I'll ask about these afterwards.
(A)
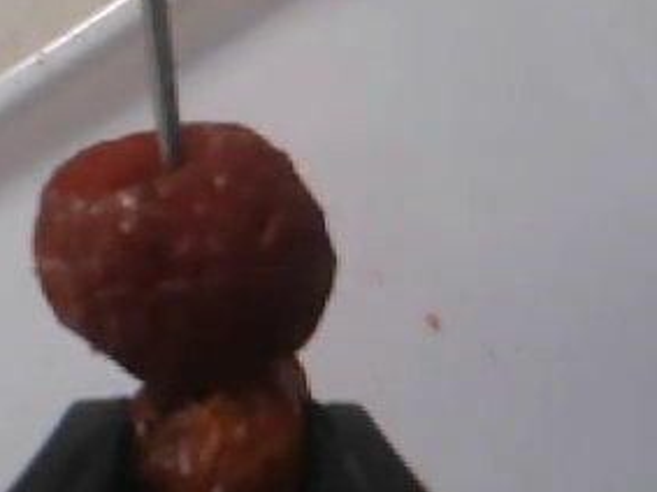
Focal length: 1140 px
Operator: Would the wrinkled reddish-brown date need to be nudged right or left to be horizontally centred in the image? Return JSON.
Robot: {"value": "right"}
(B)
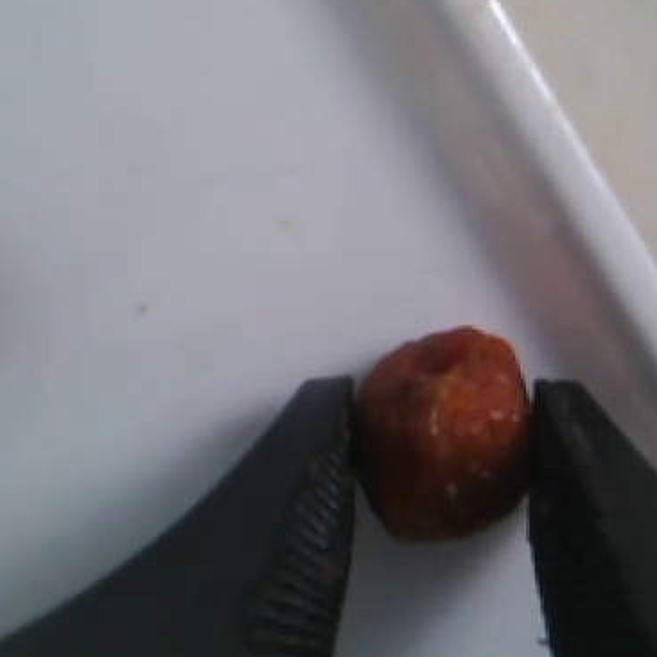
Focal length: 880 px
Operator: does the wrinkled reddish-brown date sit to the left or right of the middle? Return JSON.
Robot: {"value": "right"}
